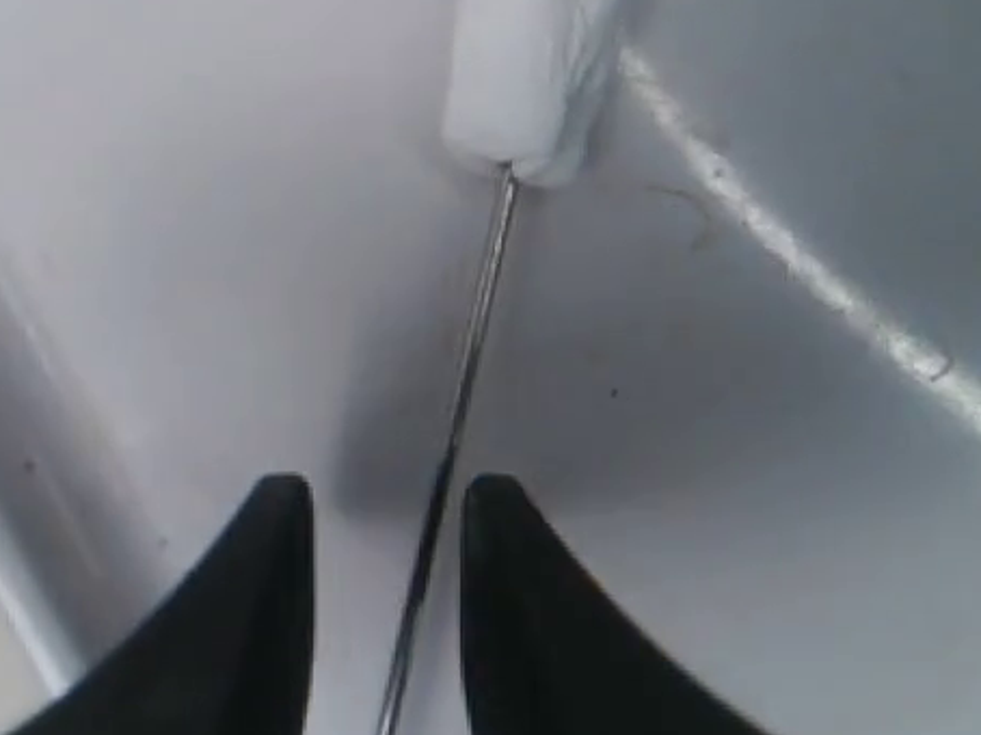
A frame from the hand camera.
Sideways adjustment for the thin metal skewer near (506,191)? Answer: Right: 1.5 cm
vertical offset, wrist-cam image, gripper line to the thin metal skewer near (506,191) Answer: Up: 3.3 cm
Distance of the thin metal skewer near (506,191) from the lens? Answer: Roughly 13.7 cm
